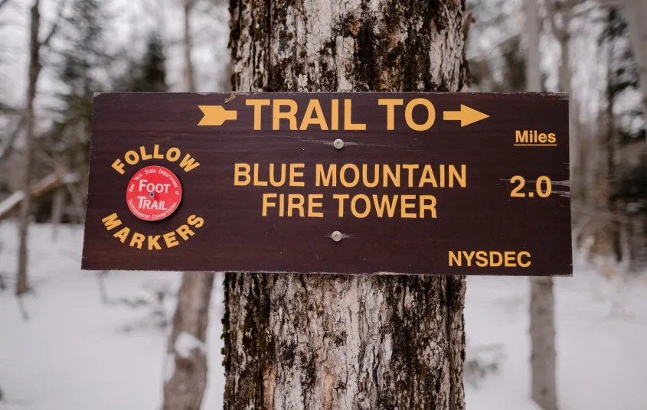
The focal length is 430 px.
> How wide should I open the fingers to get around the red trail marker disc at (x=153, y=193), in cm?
7.6 cm.
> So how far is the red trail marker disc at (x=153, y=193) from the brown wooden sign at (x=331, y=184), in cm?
23.6 cm.
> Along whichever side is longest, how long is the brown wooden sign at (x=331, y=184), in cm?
62.5 cm.
